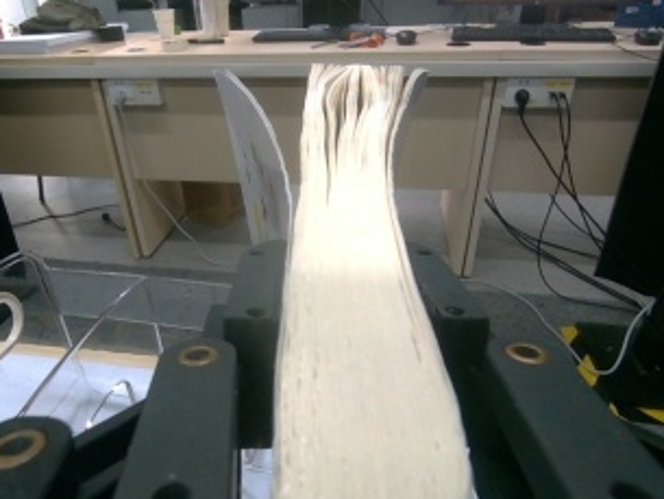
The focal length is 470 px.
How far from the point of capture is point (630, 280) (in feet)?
4.354

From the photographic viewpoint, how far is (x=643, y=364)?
1280 mm

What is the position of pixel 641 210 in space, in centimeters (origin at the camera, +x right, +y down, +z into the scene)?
(75.0, -9.6, 121.2)

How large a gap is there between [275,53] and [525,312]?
1094mm

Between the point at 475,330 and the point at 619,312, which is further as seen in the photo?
the point at 619,312

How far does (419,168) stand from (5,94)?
1354 mm

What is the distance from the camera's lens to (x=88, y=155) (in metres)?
1.553

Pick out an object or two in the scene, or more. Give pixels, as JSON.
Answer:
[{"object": "cream page block", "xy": [366, 312]}]

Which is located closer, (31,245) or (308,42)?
(308,42)

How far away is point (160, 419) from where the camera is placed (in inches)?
2.18

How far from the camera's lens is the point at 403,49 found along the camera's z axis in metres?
1.347

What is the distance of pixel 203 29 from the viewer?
1.595 m

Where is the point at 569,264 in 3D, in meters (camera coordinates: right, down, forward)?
(0.831, 0.053, 1.736)

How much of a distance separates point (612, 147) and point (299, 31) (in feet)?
3.386

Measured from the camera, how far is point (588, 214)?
1.491m

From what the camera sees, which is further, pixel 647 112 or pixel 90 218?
pixel 90 218

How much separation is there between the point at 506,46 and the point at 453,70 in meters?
0.170

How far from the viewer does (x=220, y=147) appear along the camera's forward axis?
1.489 meters
